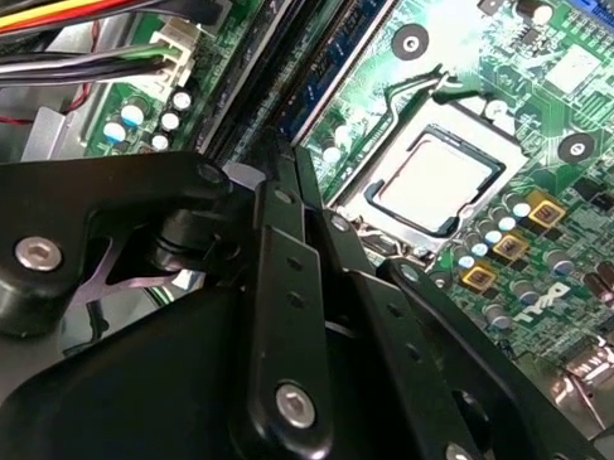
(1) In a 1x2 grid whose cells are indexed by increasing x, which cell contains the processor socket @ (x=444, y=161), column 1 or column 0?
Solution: Column 1
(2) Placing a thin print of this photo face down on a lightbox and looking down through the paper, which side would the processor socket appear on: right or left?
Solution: Left
